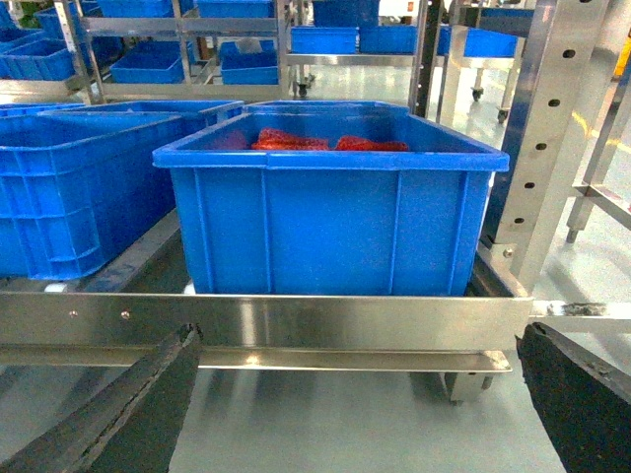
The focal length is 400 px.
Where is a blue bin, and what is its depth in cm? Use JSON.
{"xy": [279, 222], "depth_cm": 41.1}
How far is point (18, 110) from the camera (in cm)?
86.5
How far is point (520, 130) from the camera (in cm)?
46.5
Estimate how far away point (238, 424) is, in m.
0.710
